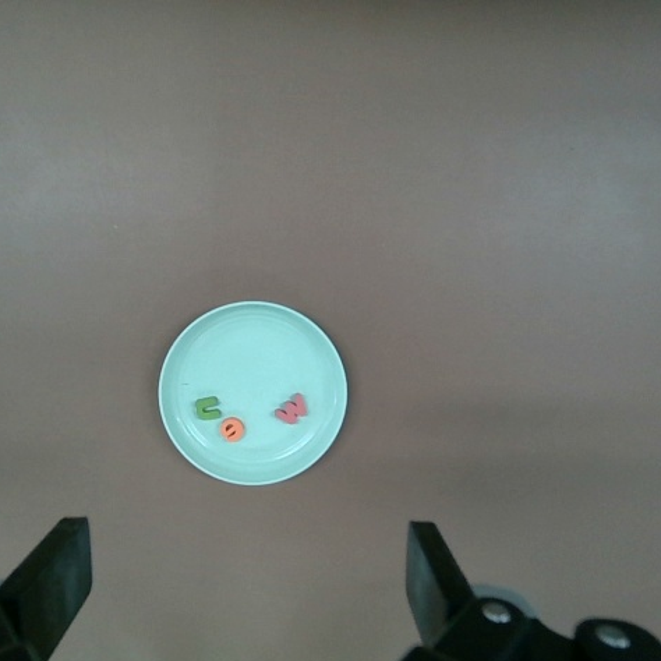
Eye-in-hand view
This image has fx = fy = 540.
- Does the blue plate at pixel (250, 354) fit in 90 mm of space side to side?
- No.
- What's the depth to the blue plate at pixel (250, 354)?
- Approx. 584 mm.
